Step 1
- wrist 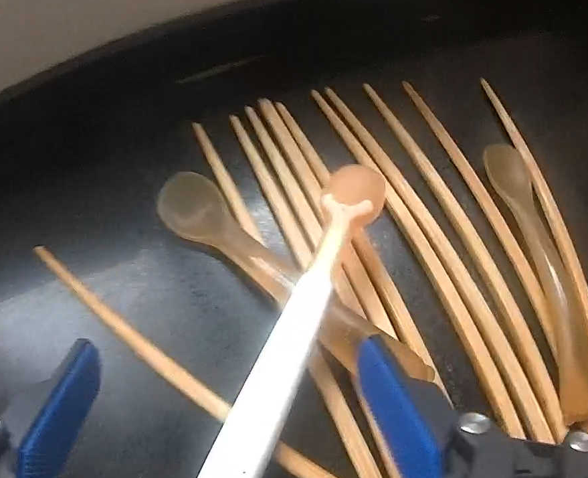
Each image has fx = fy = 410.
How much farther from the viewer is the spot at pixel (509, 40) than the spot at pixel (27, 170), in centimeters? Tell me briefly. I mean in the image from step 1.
Something like 7.5 cm.
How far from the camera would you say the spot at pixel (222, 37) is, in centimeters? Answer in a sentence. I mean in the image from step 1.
That's 26.8 cm.
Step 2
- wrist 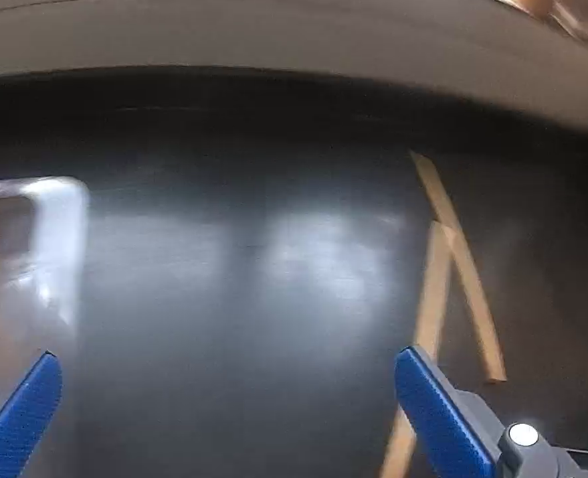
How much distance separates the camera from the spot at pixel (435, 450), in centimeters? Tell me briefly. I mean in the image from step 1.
7.1 cm or so.
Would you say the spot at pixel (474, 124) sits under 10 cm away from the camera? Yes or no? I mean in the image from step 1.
No.
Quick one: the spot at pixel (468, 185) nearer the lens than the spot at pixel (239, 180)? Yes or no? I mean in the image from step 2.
No.
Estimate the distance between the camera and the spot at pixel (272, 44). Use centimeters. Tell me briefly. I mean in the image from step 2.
Approximately 36.4 cm.
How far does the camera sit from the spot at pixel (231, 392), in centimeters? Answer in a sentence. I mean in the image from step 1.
The depth is 14.3 cm.
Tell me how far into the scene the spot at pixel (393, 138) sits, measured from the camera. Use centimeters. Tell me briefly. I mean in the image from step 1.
Estimated at 21.8 cm.
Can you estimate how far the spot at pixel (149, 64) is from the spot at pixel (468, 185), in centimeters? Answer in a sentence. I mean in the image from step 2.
I'd say 33.6 cm.
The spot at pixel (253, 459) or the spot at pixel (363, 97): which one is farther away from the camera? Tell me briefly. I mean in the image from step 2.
Looks like the spot at pixel (363, 97).
